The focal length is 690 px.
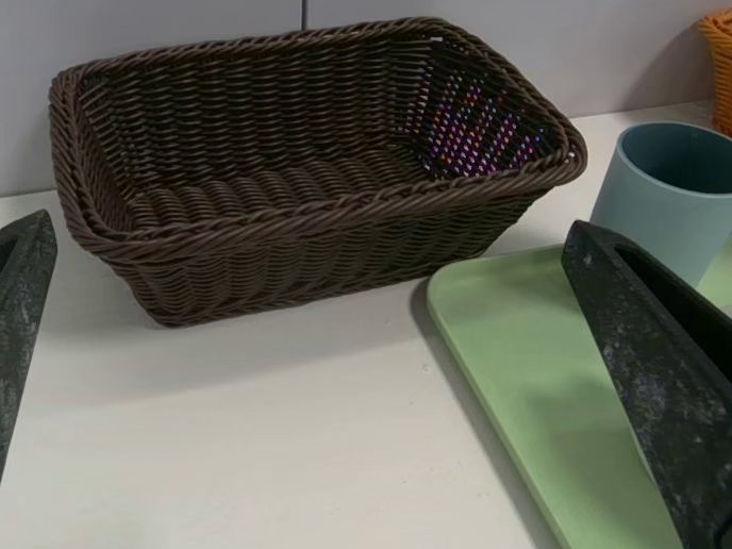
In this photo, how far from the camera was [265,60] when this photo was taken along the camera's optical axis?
0.47 metres

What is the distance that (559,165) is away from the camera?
1.295ft

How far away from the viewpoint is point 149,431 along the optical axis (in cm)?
35.7

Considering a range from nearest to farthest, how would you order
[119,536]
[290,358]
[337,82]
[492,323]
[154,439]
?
1. [119,536]
2. [154,439]
3. [290,358]
4. [492,323]
5. [337,82]

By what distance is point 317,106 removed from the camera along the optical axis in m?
0.51

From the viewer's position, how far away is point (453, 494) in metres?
0.35

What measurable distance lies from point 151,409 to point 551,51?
42.5 centimetres

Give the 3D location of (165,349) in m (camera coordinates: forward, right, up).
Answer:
(0.399, -0.120, -0.045)

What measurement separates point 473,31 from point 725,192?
22.1 centimetres

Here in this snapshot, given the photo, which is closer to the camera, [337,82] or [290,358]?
[290,358]

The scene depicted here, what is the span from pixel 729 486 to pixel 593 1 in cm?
54.1

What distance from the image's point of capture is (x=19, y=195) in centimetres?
49.4

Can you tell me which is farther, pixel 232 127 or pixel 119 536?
pixel 232 127

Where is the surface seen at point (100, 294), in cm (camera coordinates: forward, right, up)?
(42.7, -17.3, -1.3)

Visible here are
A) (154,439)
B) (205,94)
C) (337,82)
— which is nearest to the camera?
(154,439)

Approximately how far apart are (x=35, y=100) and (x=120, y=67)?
7.0 centimetres

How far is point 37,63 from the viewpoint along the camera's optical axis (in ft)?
1.42

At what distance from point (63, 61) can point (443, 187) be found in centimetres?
27.1

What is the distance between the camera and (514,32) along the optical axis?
55.4 cm

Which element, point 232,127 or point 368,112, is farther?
point 368,112

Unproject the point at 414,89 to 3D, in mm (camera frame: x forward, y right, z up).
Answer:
(530, 35, 140)

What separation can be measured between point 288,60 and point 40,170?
0.671 ft

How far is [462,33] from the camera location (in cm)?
50.3
